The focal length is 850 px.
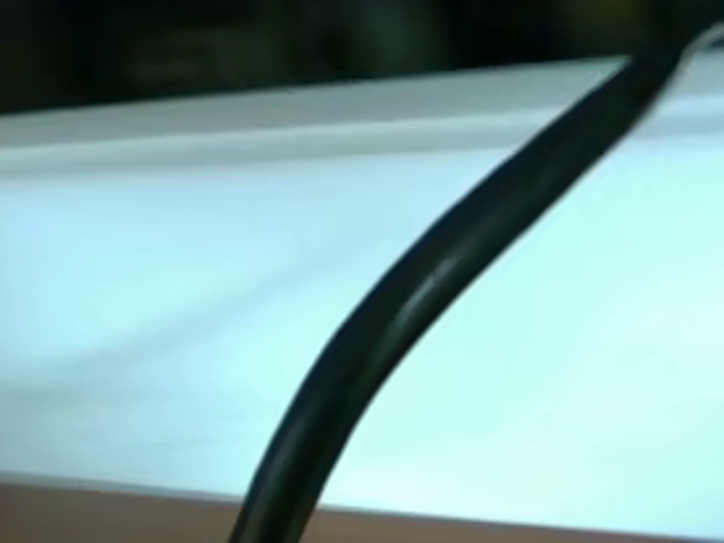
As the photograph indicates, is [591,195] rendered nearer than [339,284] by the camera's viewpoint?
Yes

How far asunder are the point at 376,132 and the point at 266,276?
148 mm

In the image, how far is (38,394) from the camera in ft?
2.509

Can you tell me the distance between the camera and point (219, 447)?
30.14 inches

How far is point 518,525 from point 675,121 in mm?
385

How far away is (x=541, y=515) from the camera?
74.7cm

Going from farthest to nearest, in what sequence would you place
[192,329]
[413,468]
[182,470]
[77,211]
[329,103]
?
[182,470]
[413,468]
[192,329]
[77,211]
[329,103]

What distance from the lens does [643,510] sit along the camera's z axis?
0.724 metres

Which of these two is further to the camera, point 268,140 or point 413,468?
point 413,468

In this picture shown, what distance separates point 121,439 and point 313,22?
41.9 cm

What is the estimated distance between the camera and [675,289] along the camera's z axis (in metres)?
0.591

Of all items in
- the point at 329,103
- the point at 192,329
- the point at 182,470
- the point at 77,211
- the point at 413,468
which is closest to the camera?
the point at 329,103

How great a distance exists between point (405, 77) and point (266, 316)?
0.206m

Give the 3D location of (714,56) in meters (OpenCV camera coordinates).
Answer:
(0.205, -0.127, 0.538)

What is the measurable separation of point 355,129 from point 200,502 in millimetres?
432

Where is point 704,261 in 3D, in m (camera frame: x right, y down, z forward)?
(0.213, -0.006, 0.573)

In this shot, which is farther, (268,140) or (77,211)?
(77,211)

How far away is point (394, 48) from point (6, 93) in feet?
1.255

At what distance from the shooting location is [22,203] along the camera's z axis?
0.628m

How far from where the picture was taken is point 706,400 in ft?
2.106

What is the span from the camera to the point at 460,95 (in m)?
0.561

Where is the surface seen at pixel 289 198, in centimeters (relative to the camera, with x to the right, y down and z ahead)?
(-5.2, -5.1, 59.1)

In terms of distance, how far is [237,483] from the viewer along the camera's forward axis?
0.796 metres
